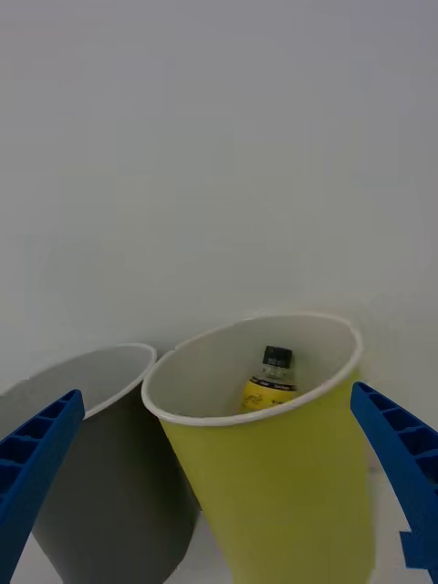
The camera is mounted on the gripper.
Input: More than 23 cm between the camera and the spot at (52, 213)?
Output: yes
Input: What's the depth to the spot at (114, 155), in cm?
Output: 42.8
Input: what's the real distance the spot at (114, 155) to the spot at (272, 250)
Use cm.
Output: 22.1
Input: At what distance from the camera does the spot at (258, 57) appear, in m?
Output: 0.359
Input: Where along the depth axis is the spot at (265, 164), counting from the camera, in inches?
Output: 15.1
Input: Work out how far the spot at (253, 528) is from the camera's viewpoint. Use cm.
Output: 29.5
